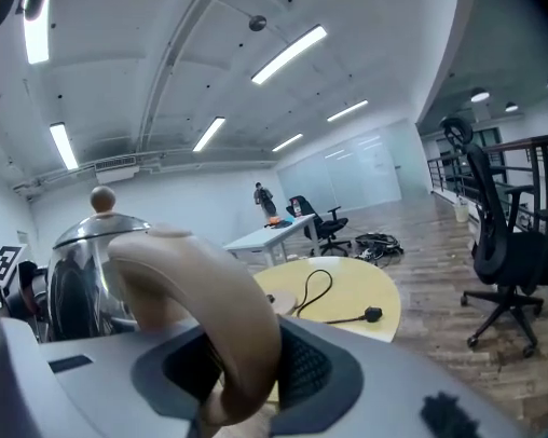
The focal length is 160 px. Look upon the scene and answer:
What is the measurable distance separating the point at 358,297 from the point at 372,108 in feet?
21.710

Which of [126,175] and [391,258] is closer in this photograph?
[391,258]

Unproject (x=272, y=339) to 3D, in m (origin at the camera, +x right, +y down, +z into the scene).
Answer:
(0.001, 0.063, 0.073)

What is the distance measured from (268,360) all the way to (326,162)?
21.469 ft

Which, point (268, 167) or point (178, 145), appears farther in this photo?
point (268, 167)

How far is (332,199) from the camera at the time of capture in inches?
236.45

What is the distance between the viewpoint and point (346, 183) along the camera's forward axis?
5.648 m

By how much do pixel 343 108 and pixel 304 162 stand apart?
7.954 feet

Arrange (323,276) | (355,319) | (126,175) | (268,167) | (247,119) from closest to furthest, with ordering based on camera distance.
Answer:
(355,319) < (323,276) < (126,175) < (247,119) < (268,167)

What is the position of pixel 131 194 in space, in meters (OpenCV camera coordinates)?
(-3.549, -0.690, 3.168)

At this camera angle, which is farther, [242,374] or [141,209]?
[141,209]

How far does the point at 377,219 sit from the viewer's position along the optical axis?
3.612m

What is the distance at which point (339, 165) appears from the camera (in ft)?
18.682

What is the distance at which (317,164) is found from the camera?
240.16 inches

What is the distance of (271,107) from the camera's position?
4.409 meters

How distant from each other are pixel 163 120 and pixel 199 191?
2.181 meters

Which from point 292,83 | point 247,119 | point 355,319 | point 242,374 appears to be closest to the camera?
point 242,374

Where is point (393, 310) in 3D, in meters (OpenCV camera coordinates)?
(0.273, 0.195, 0.297)

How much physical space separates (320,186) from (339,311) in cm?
619.6

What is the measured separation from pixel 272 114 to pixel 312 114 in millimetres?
1644

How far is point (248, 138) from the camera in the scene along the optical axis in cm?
574.7

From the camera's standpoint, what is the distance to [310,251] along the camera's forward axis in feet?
9.514

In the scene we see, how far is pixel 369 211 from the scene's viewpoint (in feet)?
14.983
